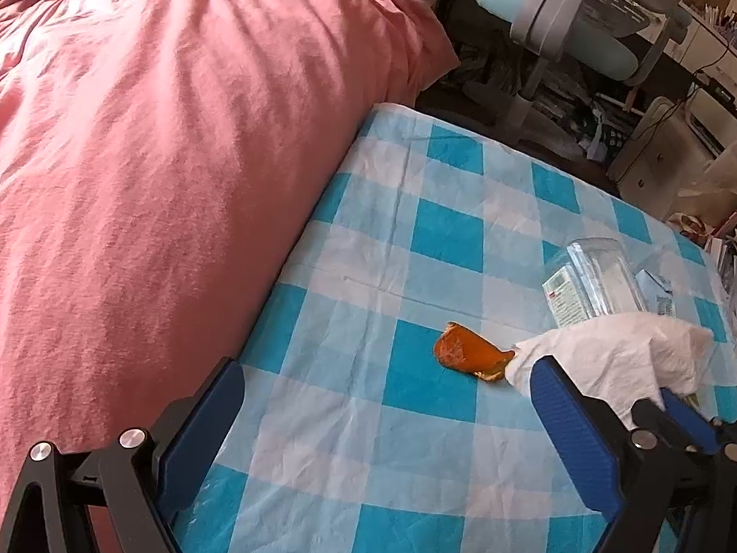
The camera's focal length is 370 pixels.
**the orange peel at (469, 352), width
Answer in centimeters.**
Just about 2.4 centimeters.

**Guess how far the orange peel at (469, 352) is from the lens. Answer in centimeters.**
Looks like 20.9 centimeters.

